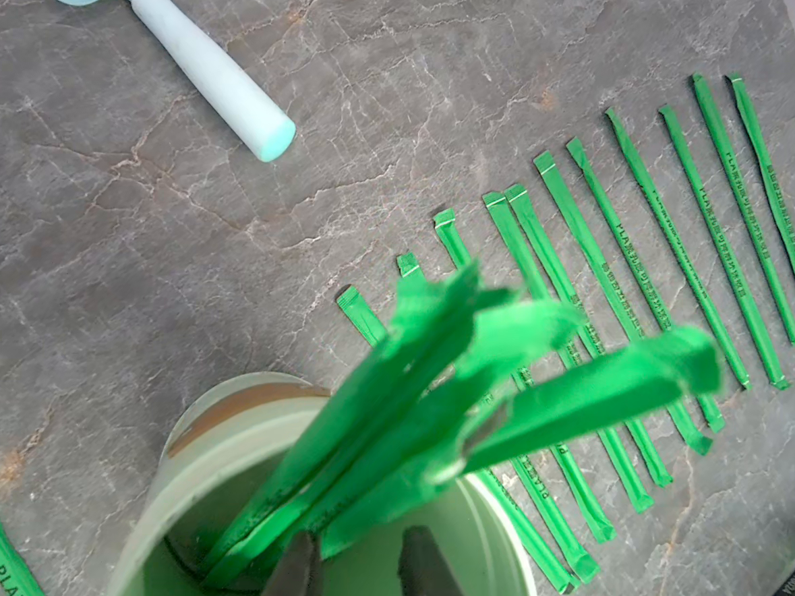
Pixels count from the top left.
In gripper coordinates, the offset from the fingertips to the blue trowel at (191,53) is 3.2 inches left, 3.4 inches up and 7.7 inches forward.
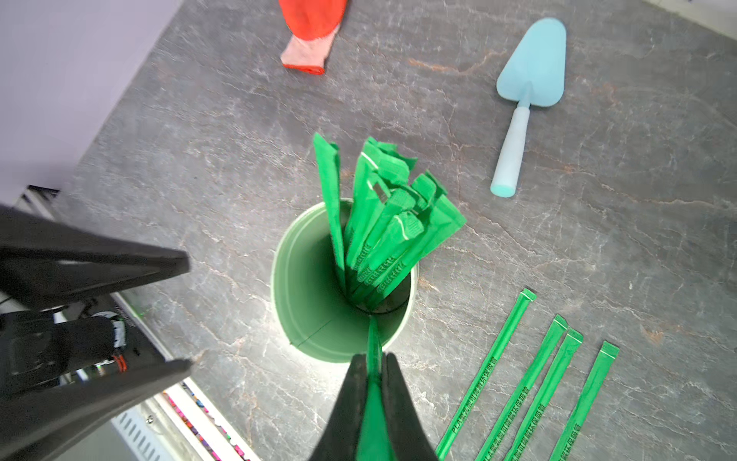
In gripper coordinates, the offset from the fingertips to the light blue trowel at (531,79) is 7.5 inches right, 3.7 inches up and 11.3 inches forward.
